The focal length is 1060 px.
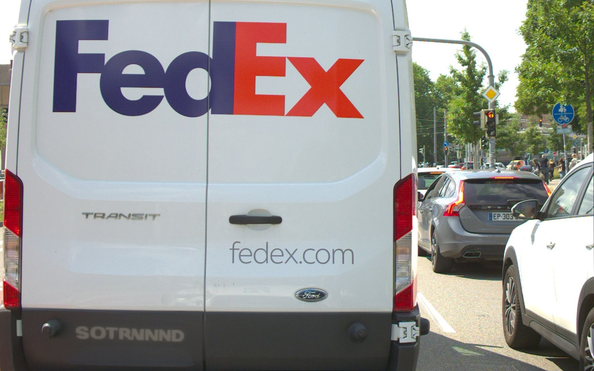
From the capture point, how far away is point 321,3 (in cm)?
480

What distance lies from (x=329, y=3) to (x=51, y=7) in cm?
128

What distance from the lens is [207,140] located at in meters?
4.81

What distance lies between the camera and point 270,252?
4.76m

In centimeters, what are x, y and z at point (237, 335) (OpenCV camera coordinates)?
(-26, 68, 473)

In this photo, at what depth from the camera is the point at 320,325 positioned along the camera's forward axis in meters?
4.73

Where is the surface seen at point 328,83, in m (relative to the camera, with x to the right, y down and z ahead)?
(0.15, -0.44, 4.80)

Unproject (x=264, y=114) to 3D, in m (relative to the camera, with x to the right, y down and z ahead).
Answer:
(-0.14, -0.30, 4.80)

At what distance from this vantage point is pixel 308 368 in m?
4.68

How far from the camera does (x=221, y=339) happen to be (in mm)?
4682

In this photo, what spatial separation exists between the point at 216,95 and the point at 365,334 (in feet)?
4.12

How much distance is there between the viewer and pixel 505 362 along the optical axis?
841 cm

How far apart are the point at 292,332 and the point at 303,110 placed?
0.99 metres

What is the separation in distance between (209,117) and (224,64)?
0.25 metres

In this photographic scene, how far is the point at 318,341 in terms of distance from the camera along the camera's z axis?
4.71 metres

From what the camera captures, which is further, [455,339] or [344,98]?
[455,339]

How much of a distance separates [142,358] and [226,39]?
1.49 meters

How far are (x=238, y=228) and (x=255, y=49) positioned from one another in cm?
82

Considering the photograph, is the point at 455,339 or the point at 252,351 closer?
the point at 252,351

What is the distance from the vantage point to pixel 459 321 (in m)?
10.5
